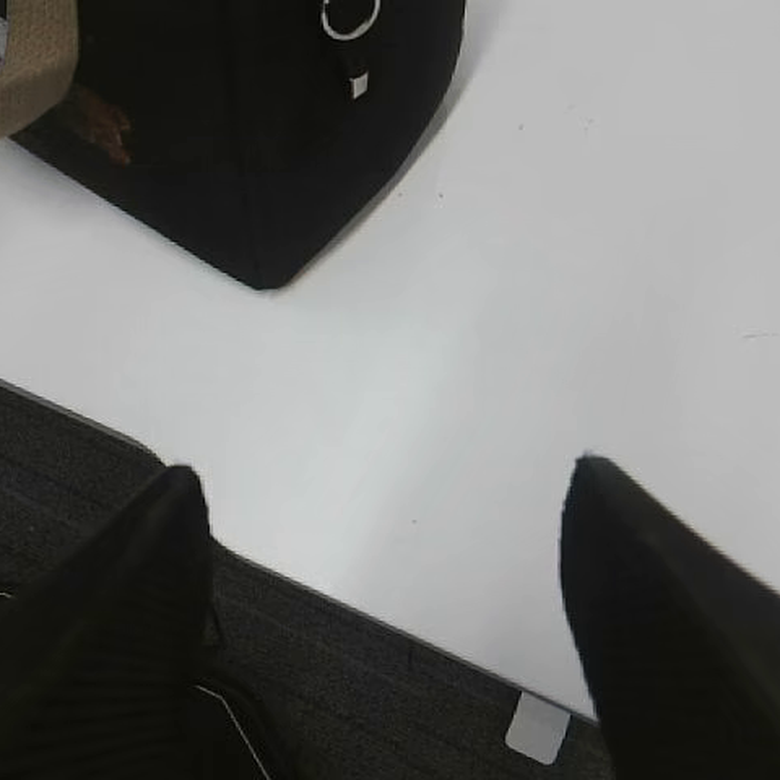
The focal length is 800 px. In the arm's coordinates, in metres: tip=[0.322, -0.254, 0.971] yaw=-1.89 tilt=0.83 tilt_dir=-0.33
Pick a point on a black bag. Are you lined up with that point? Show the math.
Black bag: at (251, 145)
Where the gripper would land if lowered straight down: (376, 681)
Error right in the image ~ -0.050 m
Error up in the image ~ 0.181 m
Image right, in the arm's axes = (cos(yaw), sin(yaw)) = (cos(-1.89), sin(-1.89)) = (-0.314, -0.949)
Image up, in the arm's axes = (-sin(yaw), cos(yaw)) = (0.949, -0.314)
Move = error right * image right + error up * image up = -0.050 * (-0.314, -0.949) + 0.181 * (0.949, -0.314) = (0.187, -0.009) m
New position = tip + move = (0.322, -0.254) + (0.187, -0.009) = (0.509, -0.263) m
Length of the move = sqrt(0.187**2 + (-0.009)**2) = 0.187 m
Lined up (within 0.02 m)? 0.187 >= 0.02, so no
